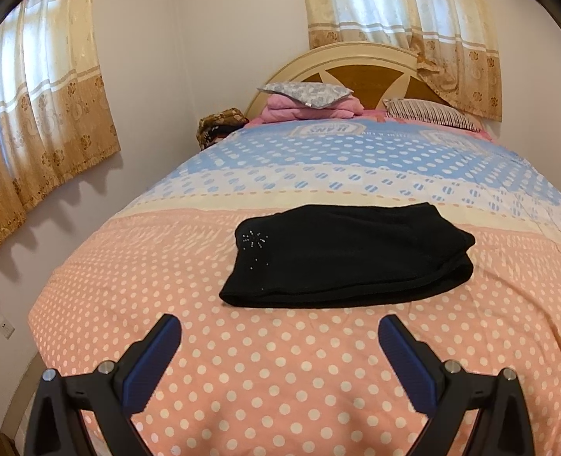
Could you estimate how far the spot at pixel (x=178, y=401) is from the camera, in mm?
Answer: Roughly 133 millimeters from the viewpoint.
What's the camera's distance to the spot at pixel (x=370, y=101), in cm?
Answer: That's 142.2 centimeters.
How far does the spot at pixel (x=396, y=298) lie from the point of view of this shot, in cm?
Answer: Close to 19.4 centimeters.
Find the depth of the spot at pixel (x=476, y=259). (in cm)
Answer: I'd say 21.2 centimeters.
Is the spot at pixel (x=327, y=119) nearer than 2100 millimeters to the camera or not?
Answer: Yes
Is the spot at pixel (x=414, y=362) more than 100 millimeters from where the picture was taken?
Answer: No
